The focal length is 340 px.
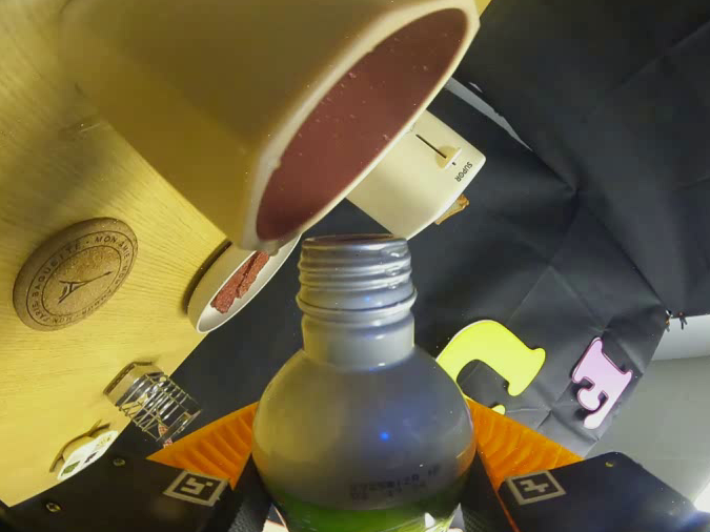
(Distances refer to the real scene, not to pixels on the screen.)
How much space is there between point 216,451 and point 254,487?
18mm

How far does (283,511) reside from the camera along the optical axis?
0.086m

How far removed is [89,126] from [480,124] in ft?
3.242

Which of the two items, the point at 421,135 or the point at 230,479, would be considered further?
the point at 421,135

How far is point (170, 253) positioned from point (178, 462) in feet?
0.725

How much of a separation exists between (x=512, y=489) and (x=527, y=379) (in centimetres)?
89.0

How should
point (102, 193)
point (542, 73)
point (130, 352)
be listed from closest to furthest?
point (102, 193) → point (130, 352) → point (542, 73)

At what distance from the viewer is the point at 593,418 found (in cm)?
86.6

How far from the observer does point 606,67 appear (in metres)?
0.501

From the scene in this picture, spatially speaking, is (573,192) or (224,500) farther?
(573,192)

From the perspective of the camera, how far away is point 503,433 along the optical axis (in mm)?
97

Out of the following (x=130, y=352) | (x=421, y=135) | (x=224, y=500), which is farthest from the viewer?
(x=421, y=135)

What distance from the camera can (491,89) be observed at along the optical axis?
78.6cm

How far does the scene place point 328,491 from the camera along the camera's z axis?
0.073m

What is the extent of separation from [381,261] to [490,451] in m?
0.078

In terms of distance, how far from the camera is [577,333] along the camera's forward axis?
860mm

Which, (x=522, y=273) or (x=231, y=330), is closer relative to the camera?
(x=231, y=330)

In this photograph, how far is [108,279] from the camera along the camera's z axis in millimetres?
190

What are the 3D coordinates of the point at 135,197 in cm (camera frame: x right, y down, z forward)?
(-13.0, -4.6, 17.1)

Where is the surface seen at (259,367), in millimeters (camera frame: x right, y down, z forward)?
(-198, 240, 666)

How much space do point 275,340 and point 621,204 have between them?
105.2 cm

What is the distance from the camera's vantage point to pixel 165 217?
216 mm

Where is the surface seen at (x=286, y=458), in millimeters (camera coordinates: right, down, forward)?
(-19, 60, 79)
